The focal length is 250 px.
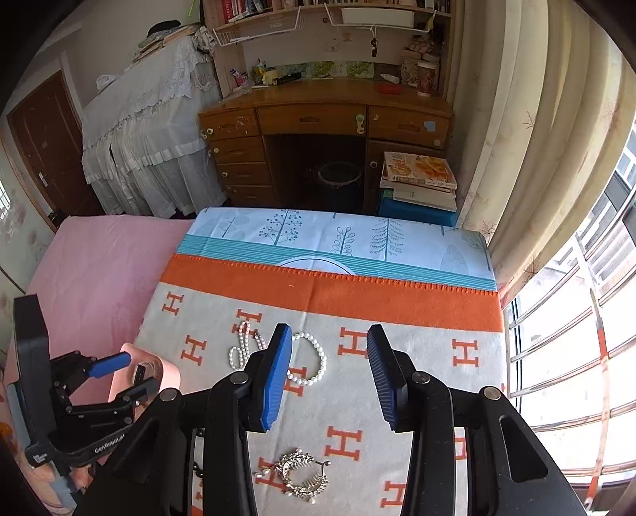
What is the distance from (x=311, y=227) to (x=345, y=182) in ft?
2.767

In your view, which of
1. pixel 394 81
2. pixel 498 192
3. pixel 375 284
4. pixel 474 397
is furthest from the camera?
pixel 394 81

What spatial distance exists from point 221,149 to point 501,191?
1266mm

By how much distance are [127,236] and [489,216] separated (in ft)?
4.161

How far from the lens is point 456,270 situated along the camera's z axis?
0.399 meters

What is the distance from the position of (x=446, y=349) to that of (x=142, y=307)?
0.753 m

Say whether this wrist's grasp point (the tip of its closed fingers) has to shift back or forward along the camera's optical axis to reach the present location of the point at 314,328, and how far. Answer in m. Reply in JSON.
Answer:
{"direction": "forward", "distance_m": 0.232}

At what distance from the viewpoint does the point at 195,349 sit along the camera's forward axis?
349mm

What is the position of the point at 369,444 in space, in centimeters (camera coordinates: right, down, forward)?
(5.3, 22.7, 26.1)

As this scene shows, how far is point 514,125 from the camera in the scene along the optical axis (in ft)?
1.105

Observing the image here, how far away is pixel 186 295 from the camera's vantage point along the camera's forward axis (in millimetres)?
409

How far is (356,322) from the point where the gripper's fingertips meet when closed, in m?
0.239

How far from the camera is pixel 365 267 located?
417mm

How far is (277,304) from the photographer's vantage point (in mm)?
388

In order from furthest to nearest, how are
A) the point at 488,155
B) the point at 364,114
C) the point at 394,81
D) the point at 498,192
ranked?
1. the point at 394,81
2. the point at 364,114
3. the point at 488,155
4. the point at 498,192

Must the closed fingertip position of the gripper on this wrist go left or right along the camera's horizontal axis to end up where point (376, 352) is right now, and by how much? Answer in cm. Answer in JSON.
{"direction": "right", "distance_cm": 1.9}

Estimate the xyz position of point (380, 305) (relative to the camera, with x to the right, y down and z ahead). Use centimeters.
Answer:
(8.0, 5.0, 37.5)

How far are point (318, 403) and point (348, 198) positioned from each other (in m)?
1.120

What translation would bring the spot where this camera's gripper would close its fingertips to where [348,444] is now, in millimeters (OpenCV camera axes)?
(24, 190, 134)

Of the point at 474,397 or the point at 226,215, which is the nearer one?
the point at 474,397

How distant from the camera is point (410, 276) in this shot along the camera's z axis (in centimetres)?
40.0

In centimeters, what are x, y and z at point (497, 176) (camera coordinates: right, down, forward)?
(41.5, -23.9, 46.2)

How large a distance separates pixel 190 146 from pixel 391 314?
4.396 ft

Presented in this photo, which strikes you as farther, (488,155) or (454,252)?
(488,155)

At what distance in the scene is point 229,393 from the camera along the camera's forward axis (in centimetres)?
6.7

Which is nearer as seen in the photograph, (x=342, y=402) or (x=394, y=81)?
(x=342, y=402)

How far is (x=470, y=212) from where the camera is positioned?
0.599m
